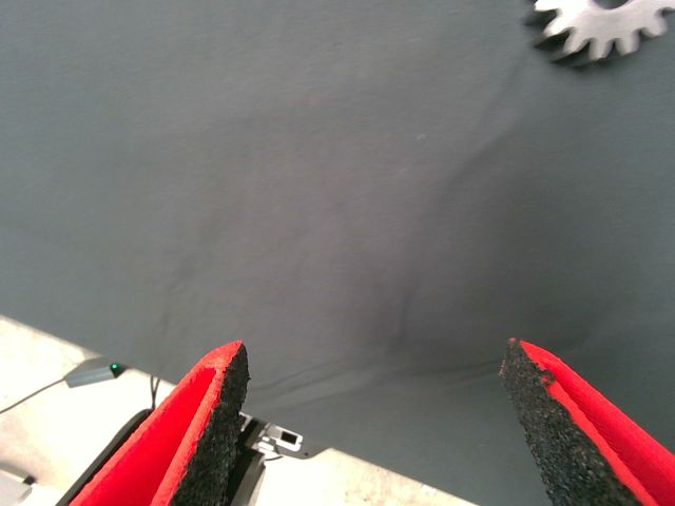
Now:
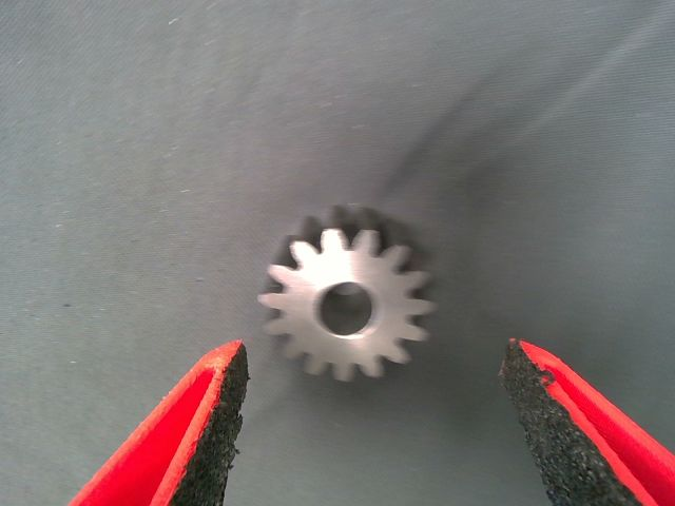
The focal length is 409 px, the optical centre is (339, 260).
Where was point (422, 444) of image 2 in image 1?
[625, 191]
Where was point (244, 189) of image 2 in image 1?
out of view
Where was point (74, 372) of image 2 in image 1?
[326, 112]
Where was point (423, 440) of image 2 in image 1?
[627, 186]
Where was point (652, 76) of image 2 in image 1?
out of view
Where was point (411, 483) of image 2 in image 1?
[608, 235]
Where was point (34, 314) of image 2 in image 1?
[305, 57]
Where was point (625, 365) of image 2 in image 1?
out of view
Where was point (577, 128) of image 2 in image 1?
out of view
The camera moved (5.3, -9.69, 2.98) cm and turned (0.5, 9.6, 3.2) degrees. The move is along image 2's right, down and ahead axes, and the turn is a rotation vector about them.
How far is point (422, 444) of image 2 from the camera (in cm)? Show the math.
In image 1: (625, 191)
Lens distortion: small
With the camera's turn undone = (625, 191) rotated by (-0.5, -9.6, -3.2) degrees = (529, 188)
Parallax in y = 188 - 444 = -256 px
Pixels from centre = 188 - 260 = -72 px
Depth = (focal length * move down - pixels from centre * move ahead) / parallax = (409 * (-9.69) - (-72) * 2.98) / (-256) = (-3963.21 - (-214.56)) / (-256) = -3748.65 / (-256) = 14.6 cm
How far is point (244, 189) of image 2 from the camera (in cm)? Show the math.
In image 1: out of view, so can't triangulate
Depth by eye: about 11.7 cm
